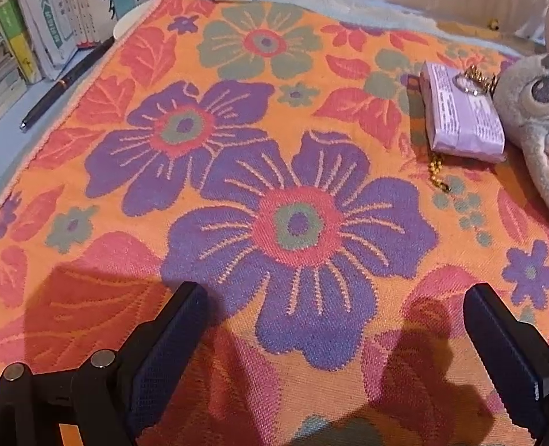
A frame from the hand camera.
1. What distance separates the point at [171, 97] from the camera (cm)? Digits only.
20.9
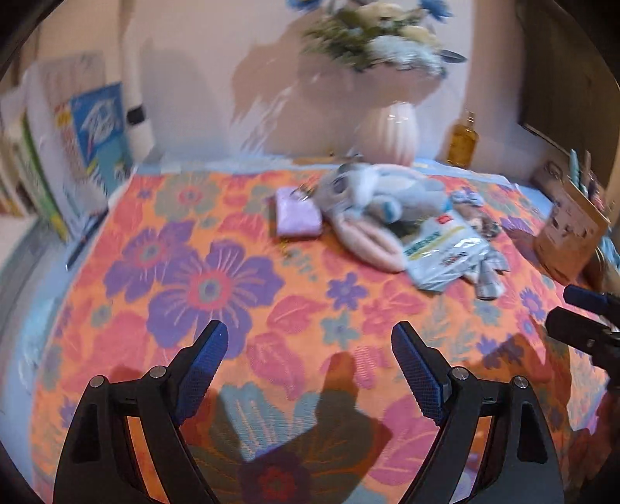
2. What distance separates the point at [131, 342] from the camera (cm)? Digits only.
13.6
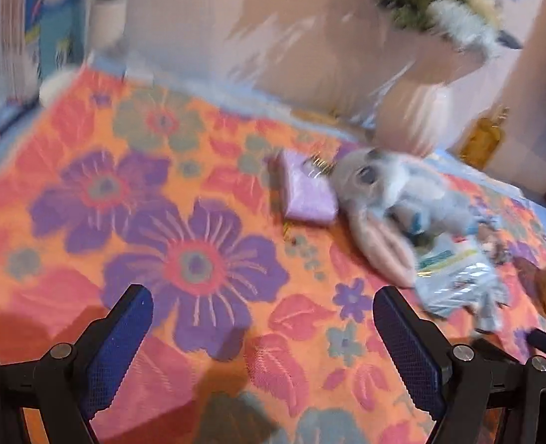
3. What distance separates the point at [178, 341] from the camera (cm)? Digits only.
14.6
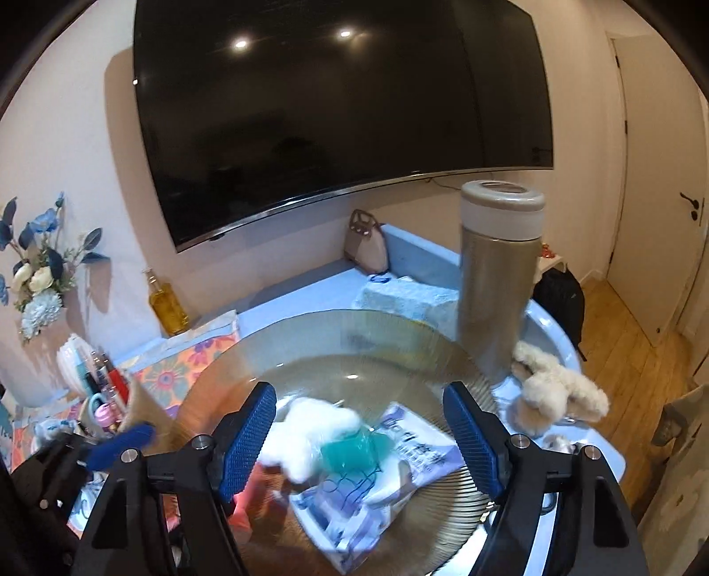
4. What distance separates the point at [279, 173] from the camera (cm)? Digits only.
32.5
